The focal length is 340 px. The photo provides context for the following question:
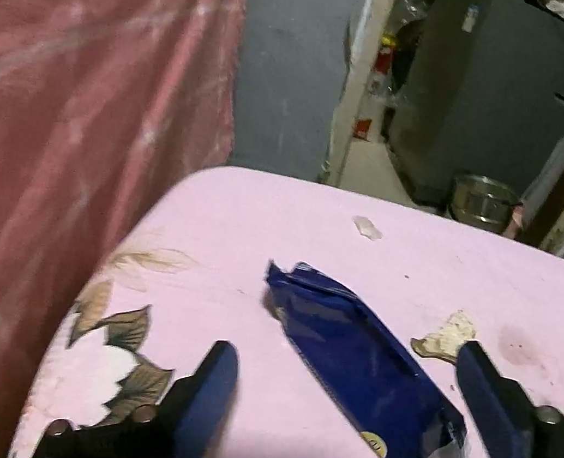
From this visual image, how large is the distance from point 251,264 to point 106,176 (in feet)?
0.439

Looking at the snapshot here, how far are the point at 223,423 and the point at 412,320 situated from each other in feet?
0.387

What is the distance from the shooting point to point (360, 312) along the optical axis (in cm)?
13.3

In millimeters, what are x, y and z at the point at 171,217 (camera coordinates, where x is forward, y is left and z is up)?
(216, 74, 9)

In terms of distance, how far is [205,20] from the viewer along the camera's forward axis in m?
0.321

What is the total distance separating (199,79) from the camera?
14.44 inches

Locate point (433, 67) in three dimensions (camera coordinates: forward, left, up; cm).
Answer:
(105.7, -53.4, 62.4)

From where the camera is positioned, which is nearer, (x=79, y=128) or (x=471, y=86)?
(x=79, y=128)

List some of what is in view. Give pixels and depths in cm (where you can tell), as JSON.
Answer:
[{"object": "grey cabinet", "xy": [495, 96], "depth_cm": 85.5}, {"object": "small white scrap", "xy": [367, 226], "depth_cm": 23.7}, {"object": "beige paper scrap", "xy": [446, 336], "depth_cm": 16.8}, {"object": "pink blanket", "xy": [42, 107]}, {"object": "steel pot", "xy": [484, 200], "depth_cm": 86.3}, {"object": "dark blue snack wrapper", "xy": [359, 358], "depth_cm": 12.8}]

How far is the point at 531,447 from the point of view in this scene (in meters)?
0.048

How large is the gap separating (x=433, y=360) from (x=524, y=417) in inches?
4.12

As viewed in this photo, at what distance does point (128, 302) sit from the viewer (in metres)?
0.158

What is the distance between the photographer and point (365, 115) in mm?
1490

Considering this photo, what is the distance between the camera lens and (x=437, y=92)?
1.016 metres

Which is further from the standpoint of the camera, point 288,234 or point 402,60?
point 402,60

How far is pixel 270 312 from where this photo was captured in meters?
0.170

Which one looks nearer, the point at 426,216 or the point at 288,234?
the point at 288,234

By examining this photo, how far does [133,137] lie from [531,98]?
1.160m
